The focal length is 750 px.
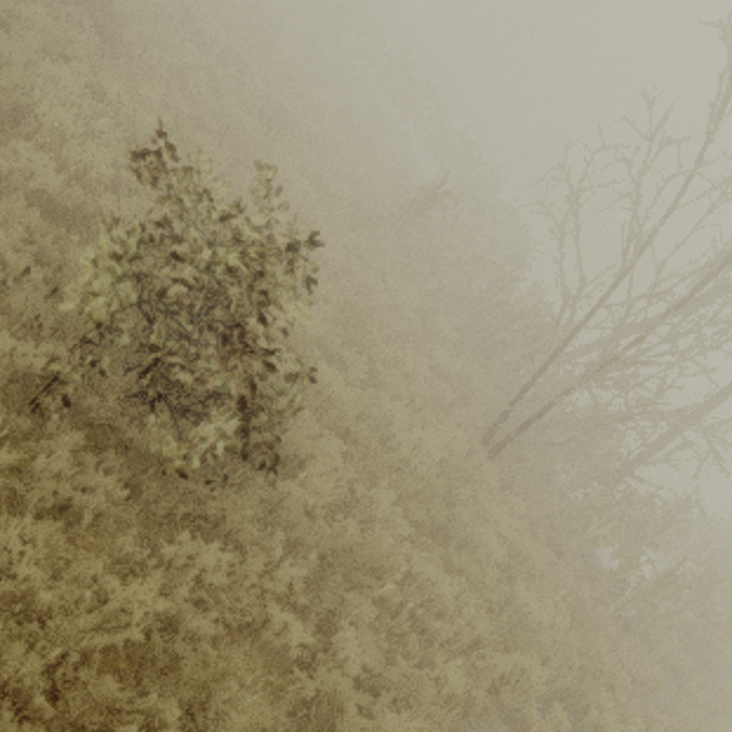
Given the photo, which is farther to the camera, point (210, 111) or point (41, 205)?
point (210, 111)

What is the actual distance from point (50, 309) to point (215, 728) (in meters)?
3.69

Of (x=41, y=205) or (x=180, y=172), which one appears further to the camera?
(x=41, y=205)

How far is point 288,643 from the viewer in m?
6.51

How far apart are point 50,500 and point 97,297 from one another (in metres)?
1.52

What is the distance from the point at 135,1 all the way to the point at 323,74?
28.9 ft

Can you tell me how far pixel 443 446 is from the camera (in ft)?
37.1

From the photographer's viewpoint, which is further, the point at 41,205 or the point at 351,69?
the point at 351,69

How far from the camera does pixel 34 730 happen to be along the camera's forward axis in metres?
4.57

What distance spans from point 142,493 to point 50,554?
1013 millimetres

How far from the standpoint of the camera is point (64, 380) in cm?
665

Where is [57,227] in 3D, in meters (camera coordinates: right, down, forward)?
(-3.22, -1.46, 8.60)

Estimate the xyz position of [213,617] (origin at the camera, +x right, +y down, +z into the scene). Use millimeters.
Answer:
(-1172, 2000, 6035)

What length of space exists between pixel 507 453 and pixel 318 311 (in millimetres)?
4090

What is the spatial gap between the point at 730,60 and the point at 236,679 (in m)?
11.4

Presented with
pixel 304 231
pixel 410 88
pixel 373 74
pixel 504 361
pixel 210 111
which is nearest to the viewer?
pixel 304 231

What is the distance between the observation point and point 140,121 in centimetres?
1064

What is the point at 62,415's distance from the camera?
6808mm

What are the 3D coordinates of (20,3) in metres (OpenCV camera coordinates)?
(-4.22, -4.49, 10.26)

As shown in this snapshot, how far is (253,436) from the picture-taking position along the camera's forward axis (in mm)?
7952

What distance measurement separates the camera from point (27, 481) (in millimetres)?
5497

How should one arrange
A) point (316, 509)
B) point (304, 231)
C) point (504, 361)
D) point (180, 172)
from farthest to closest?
point (504, 361), point (304, 231), point (316, 509), point (180, 172)

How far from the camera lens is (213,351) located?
6736 millimetres
